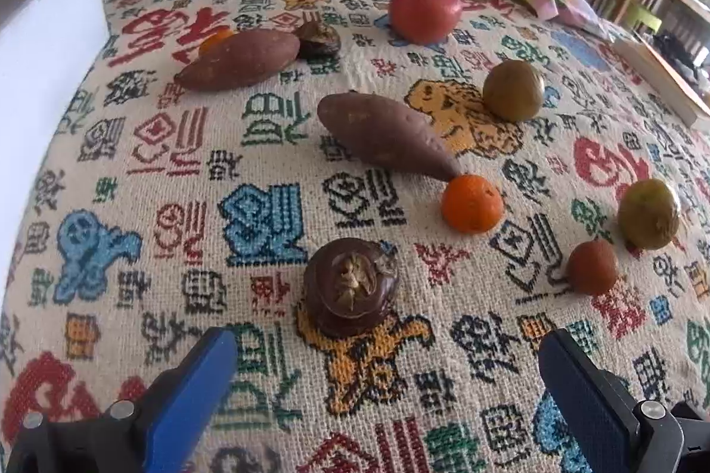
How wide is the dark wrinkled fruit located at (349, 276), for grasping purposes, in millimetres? 39 mm.
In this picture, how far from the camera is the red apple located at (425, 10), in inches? 11.0 in.
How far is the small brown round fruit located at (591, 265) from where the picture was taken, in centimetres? 17.9 cm.
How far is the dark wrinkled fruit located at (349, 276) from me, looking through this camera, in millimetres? 145 mm.
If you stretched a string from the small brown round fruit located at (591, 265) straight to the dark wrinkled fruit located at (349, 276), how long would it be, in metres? 0.132 m.
